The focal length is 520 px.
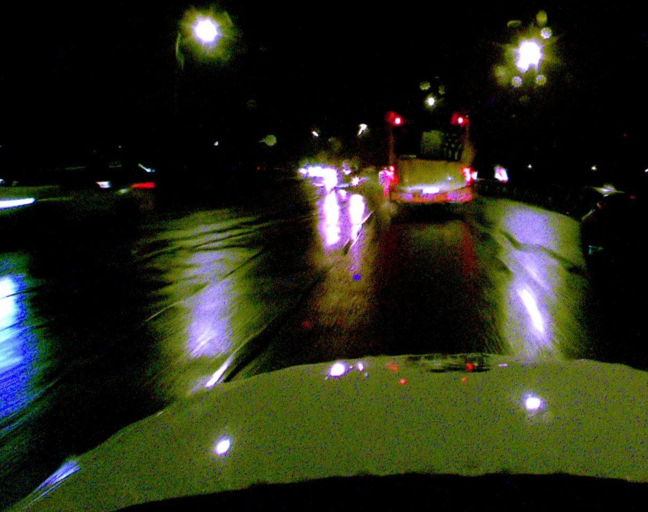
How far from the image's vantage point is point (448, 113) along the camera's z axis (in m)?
14.3

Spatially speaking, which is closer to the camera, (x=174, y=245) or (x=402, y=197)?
(x=174, y=245)

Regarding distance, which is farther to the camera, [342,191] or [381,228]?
[342,191]

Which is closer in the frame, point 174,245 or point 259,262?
point 259,262

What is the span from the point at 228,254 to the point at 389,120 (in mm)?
7070

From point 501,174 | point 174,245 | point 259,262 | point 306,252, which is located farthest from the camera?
point 501,174

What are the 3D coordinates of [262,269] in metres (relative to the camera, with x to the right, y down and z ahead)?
(-0.85, 0.17, 8.03)

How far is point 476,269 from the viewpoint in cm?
717

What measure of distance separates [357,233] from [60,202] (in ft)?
22.8

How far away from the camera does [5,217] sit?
13147mm

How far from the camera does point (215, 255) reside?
965 centimetres

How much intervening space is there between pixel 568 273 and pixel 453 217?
808 centimetres

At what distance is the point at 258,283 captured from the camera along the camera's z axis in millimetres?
7290

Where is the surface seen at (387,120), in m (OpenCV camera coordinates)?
(1.75, -3.79, 14.62)

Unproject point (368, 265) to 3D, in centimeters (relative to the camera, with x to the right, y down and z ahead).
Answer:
(67, 15, 801)

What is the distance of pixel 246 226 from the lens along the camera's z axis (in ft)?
44.3

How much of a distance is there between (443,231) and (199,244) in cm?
698

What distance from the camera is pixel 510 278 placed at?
663 cm

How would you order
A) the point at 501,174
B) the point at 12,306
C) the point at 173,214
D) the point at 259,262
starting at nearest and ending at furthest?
the point at 12,306 → the point at 259,262 → the point at 173,214 → the point at 501,174

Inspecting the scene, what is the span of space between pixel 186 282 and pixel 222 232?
5271mm

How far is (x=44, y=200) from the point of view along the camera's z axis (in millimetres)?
13253

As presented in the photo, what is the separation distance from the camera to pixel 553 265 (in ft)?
23.7

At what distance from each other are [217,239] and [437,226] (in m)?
6.31
